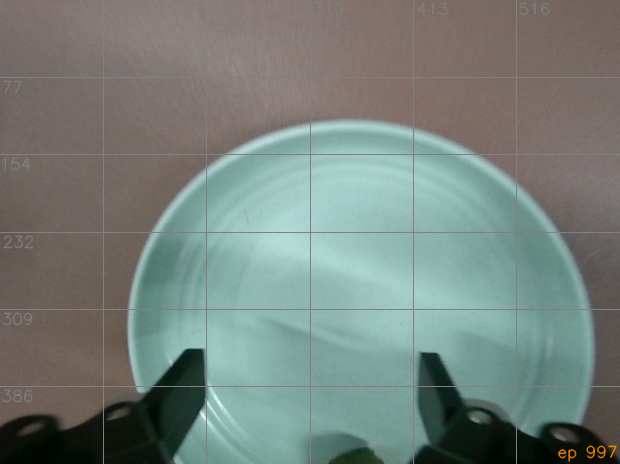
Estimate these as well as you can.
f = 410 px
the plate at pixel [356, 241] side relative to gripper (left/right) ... right
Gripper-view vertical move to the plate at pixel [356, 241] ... up
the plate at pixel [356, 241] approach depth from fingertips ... 0.030 m
